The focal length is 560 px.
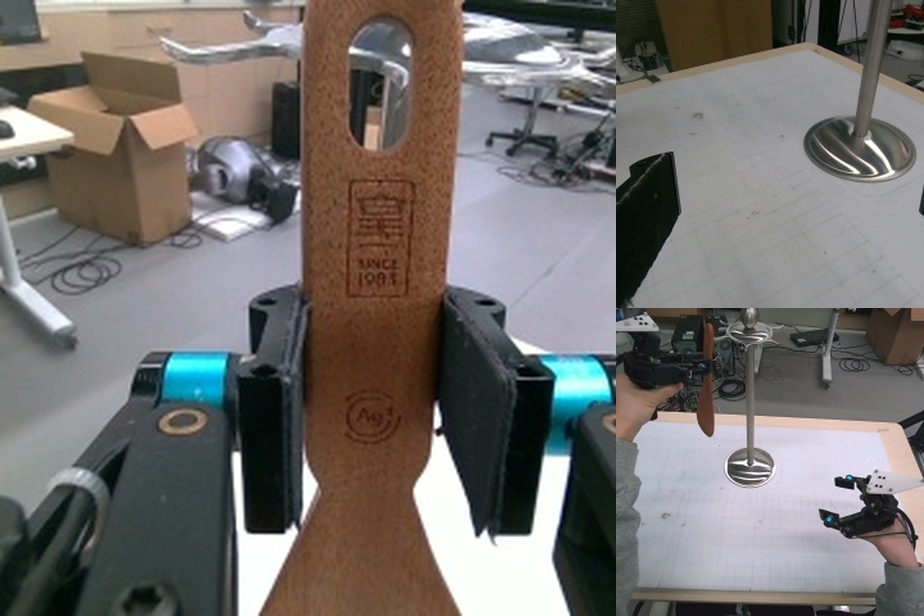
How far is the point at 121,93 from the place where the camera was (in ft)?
7.76

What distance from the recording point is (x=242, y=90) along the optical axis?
3140 mm

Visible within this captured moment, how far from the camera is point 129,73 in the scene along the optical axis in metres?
2.31

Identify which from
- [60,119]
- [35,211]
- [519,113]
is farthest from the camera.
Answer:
[519,113]

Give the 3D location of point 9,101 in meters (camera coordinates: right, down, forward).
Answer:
(-0.857, -0.593, 1.604)

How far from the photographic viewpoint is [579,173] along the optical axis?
346.3 centimetres

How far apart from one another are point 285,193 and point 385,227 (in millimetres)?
2478

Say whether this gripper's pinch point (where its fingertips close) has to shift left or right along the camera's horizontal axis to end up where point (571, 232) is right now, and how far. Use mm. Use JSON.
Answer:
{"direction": "right", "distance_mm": 1274}

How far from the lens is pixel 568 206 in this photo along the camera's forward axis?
300.9 centimetres

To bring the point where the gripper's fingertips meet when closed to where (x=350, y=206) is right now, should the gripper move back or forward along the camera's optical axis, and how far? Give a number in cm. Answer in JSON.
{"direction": "back", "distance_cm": 2.3}

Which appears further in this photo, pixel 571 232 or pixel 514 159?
pixel 514 159

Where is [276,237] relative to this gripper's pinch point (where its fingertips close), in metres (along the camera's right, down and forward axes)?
(-0.151, -0.318, 2.340)

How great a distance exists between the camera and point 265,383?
74mm

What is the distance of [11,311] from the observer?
1.86m

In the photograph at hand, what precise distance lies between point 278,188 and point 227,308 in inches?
30.68

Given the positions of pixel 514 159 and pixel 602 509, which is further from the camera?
pixel 514 159

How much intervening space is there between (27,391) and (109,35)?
173.3 centimetres

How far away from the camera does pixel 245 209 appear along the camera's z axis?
2625 mm

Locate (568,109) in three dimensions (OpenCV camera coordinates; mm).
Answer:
(2393, -1828, 5040)

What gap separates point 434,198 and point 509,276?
233.7 cm

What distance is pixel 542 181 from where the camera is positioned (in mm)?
3362

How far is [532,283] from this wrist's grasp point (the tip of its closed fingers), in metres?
2.30

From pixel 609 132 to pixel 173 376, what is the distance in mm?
4068

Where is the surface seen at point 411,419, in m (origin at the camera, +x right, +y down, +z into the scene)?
(0.018, 0.019, 0.097)

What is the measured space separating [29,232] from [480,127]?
3412mm

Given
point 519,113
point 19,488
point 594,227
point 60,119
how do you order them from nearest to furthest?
point 19,488 → point 60,119 → point 594,227 → point 519,113

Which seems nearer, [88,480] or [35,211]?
[88,480]
